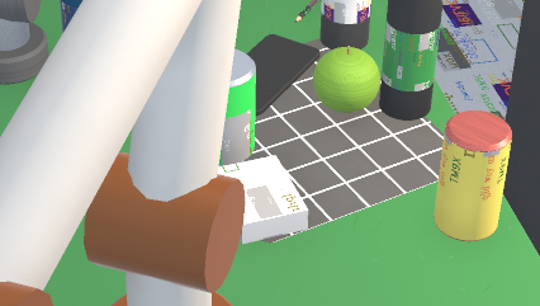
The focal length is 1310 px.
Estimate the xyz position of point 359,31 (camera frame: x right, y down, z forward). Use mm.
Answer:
(108, -147, 1580)

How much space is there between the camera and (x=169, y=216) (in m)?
1.047

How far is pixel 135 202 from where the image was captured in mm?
1055

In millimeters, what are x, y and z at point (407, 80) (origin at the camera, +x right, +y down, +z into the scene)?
(152, -80, 1451)

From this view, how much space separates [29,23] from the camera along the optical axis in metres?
1.562

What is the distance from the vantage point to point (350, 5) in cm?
155.4

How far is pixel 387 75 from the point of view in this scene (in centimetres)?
146.4

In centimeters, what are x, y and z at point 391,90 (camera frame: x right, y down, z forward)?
(13.6, -7.0, 146.9)

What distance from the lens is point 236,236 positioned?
1117 millimetres

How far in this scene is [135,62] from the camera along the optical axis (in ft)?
2.993

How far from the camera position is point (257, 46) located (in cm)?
158.4

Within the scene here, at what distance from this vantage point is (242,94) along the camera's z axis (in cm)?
135.7
